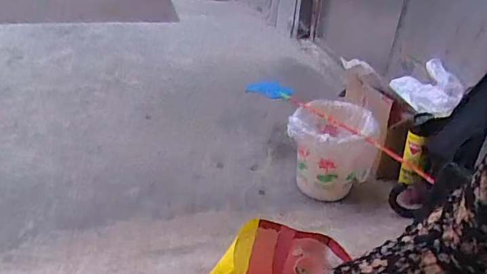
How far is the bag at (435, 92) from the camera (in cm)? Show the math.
Edges: (406, 75), (447, 116)
Real size ≈ 16.8 cm
Apparent size = √((447 − 406)² + (116 − 75)²) = 58 px
Focal length ≈ 460 px
Depth = focal length × real size / apparent size = 460 × 16.8 / 58 = 133.2 cm
